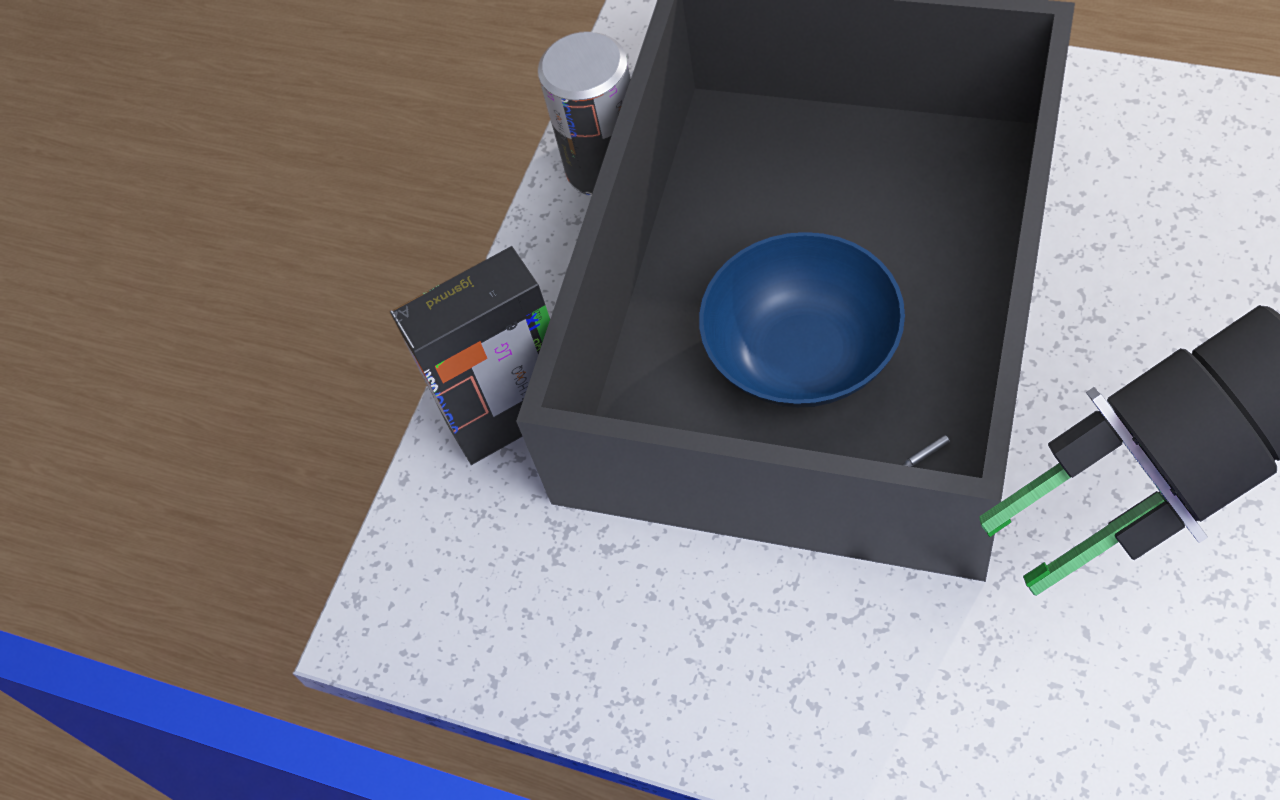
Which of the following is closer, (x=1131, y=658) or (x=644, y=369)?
(x=1131, y=658)

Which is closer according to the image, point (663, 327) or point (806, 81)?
point (663, 327)

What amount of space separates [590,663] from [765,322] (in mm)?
283

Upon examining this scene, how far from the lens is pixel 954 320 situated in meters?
1.03

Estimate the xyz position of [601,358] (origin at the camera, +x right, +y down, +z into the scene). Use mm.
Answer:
(-28, -30, 1025)

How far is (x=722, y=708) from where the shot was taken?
0.92 m

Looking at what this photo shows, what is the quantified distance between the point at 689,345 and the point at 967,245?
0.22 meters

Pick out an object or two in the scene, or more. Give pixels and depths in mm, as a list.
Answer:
- box (478,348): 928 mm
- bowl (802,319): 1046 mm

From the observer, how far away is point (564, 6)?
2.37 metres

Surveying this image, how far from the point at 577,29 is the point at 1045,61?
4.553ft

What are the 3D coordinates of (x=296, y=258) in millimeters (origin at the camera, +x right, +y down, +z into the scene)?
(-521, -215, 2170)

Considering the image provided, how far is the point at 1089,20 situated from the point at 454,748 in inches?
56.61

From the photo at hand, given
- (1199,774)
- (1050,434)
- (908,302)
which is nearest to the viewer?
(1199,774)

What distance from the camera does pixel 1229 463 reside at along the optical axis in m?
0.72

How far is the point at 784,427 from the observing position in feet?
3.31

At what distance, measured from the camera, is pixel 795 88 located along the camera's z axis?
3.763 feet

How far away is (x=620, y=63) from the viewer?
3.416 feet

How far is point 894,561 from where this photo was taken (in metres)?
0.94
